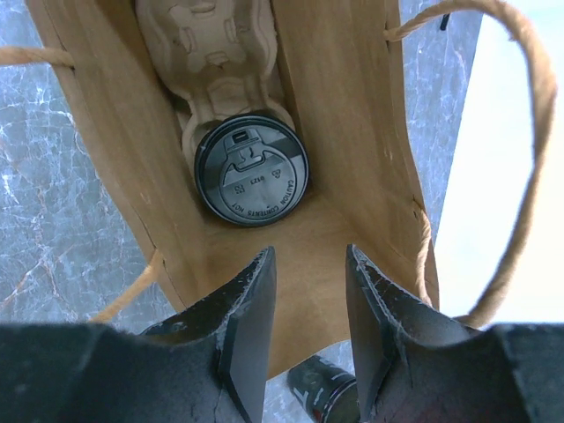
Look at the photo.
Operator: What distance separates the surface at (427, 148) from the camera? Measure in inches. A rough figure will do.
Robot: The surface at (427, 148) sits about 24 inches away.
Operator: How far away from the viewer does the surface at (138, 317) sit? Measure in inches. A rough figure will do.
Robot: It's about 16 inches away.
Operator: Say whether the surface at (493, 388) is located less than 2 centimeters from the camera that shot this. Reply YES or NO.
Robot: NO
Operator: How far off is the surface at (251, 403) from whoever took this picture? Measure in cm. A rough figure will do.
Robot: Somewhere near 9 centimeters.
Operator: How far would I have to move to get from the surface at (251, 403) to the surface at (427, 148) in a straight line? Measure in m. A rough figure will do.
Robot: Approximately 0.61 meters.
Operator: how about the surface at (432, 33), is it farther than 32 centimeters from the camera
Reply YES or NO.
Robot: YES
